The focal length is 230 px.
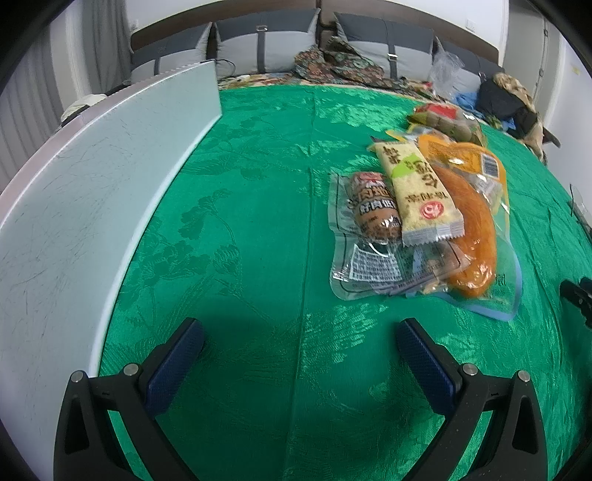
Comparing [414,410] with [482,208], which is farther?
[482,208]

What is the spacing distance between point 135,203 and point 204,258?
7.6 cm

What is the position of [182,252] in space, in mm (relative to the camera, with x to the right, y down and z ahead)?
(-77, -1, 138)

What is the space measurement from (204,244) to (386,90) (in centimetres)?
95.0

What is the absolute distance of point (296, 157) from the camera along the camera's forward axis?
204mm

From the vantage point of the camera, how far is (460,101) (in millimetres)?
778

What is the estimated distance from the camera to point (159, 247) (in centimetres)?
14.1

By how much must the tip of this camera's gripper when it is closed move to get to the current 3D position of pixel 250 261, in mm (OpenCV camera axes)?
(-29, -31, 4)

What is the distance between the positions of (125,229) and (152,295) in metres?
0.055

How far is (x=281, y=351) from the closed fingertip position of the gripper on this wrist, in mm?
31

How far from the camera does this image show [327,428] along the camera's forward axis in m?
0.080

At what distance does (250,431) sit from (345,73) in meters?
1.061

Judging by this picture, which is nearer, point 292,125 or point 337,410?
point 337,410

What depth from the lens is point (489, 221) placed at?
113mm

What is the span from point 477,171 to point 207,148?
27.5cm

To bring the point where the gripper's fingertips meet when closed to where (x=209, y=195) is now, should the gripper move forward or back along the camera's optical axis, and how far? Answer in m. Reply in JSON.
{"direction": "forward", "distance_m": 0.042}

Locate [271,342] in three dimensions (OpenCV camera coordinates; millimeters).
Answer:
(-13, 43, 106)

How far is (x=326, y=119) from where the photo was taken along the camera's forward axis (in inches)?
10.54

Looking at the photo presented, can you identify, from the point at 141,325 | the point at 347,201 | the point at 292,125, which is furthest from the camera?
the point at 292,125

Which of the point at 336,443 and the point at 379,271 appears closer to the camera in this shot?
the point at 336,443

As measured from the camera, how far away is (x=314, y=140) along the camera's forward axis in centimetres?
22.7

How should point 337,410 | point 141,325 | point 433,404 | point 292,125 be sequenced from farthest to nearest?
point 292,125 → point 141,325 → point 337,410 → point 433,404

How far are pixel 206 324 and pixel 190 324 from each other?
0.016 metres

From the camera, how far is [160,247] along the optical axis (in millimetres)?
141

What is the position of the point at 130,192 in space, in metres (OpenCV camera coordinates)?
(-0.123, -0.045, 0.129)

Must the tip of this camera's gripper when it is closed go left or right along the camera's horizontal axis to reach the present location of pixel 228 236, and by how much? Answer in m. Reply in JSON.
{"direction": "left", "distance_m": 0.046}

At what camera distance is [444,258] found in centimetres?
10.8
